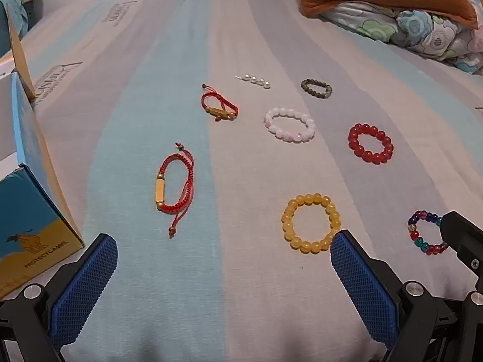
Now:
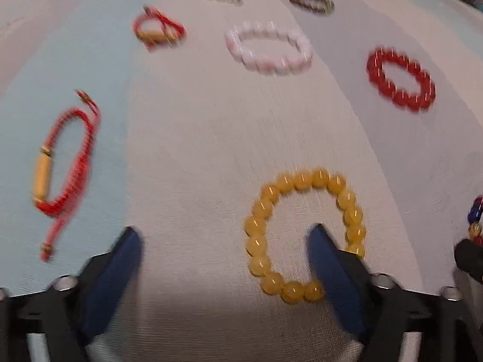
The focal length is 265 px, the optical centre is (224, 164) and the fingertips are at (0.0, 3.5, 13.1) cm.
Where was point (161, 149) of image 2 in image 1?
[234, 181]
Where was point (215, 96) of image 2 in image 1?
[261, 155]
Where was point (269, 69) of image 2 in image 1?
[289, 140]
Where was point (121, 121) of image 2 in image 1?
[207, 164]
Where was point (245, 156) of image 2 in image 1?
[279, 187]
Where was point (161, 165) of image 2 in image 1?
[235, 189]
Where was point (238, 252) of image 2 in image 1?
[278, 229]
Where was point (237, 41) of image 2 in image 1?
[271, 121]
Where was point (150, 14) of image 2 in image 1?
[210, 93]
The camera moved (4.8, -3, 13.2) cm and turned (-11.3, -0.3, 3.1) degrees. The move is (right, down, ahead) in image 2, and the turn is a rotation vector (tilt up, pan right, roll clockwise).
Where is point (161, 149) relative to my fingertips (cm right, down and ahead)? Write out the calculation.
Same point in image 1: (234, 181)
Lens distortion: small
Corrected for the turn = (234, 181) rotated by (11.3, 0.3, -3.1) degrees = (235, 128)
Parallax in x = 235 - 161 = 74 px
Pixels from centre = 235 - 224 = 11 px
Depth = (focal length * move right - pixels from centre * move ahead) / parallax = (265 * 4.8 - 11 * 13.2) / 74 = (1272 - 145.2) / 74 = 1126.8 / 74 = 15.2 cm
Right of the camera = (x - centre x) * depth / focal length = (161 - 224) * 15.2 / 265 = -3.6 cm
Down from the camera = (y - centre y) * depth / focal length = (149 - 164) * 15.2 / 265 = -0.9 cm
From the fingertips = (right, down, depth) - fingertips = (-3.6, -0.9, 15.2) - (0.0, 3.5, 13.1) = (-3.6, -4.4, 2.1) cm
Between the fingers? no
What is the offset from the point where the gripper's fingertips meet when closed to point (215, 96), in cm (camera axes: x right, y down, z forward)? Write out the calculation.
Same point in image 1: (261, 155)
Lens distortion: small
Corrected for the turn = (261, 155) rotated by (11.3, 0.3, -3.1) degrees = (261, 100)
Parallax in x = 261 - 215 = 46 px
Pixels from centre = 261 - 224 = 37 px
Depth = (focal length * move right - pixels from centre * move ahead) / parallax = (265 * 4.8 - 37 * 13.2) / 46 = (1272 - 488.4) / 46 = 783.6 / 46 = 17.0 cm
Right of the camera = (x - centre x) * depth / focal length = (215 - 224) * 17.0 / 265 = -0.6 cm
Down from the camera = (y - centre y) * depth / focal length = (96 - 164) * 17.0 / 265 = -4.4 cm
From the fingertips = (right, down, depth) - fingertips = (-0.6, -4.4, 17.0) - (0.0, 3.5, 13.1) = (-0.6, -7.9, 3.9) cm
Between the fingers? no
